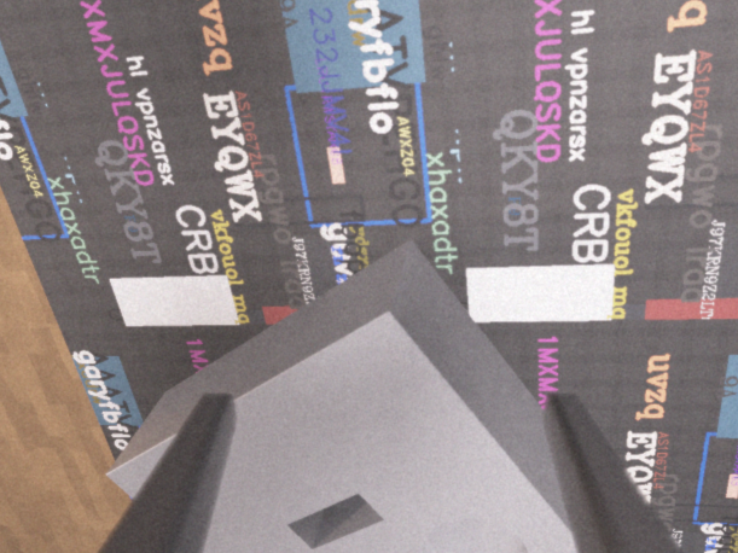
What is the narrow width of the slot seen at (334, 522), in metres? 0.019 m.
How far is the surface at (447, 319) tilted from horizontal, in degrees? 90°.
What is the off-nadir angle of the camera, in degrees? 31°.
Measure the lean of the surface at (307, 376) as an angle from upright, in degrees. 90°.
